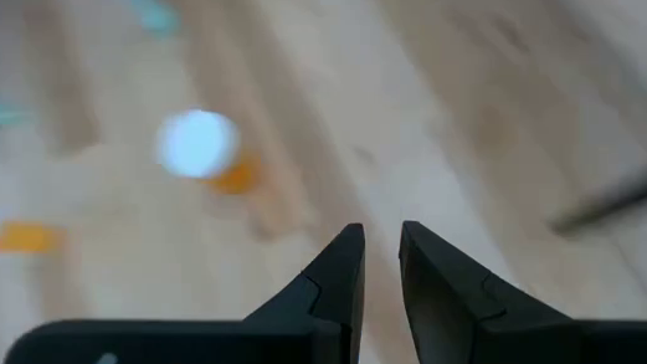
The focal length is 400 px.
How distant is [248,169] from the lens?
315 mm

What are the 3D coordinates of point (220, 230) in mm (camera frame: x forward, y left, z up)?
(314, 79, -37)

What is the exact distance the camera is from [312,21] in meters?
0.351

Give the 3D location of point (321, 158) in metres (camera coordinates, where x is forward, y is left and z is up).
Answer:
(0.317, 0.002, 0.019)

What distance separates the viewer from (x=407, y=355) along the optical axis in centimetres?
27.1

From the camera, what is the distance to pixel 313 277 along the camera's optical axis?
0.073 m

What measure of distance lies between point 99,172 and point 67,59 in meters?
0.122

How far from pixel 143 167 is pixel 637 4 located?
0.428 meters

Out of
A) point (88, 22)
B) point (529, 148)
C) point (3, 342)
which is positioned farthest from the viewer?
point (88, 22)

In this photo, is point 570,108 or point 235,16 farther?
point 235,16

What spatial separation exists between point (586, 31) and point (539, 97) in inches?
2.85

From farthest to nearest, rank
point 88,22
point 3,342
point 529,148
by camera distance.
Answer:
1. point 88,22
2. point 3,342
3. point 529,148

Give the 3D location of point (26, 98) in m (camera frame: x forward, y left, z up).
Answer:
(0.374, 0.268, 0.076)

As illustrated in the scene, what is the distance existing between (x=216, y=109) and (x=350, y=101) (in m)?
0.113

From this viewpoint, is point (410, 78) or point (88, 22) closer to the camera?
point (410, 78)

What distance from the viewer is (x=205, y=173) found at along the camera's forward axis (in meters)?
0.255

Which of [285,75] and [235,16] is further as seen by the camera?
[235,16]

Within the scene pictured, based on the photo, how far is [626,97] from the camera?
0.292m

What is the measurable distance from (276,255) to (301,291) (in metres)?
0.240

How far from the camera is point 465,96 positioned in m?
0.312

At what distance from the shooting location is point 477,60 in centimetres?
31.8

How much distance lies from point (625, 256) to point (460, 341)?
27.5cm

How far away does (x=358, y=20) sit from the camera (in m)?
0.345
